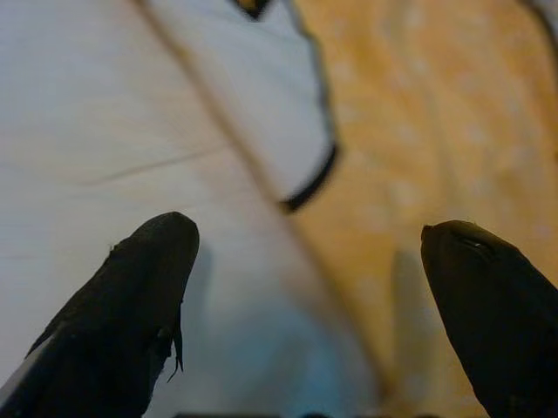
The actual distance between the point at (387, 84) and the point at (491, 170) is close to 6.6 cm.
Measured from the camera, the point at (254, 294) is 14.0 cm away.
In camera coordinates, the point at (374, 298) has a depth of 14.3 cm.
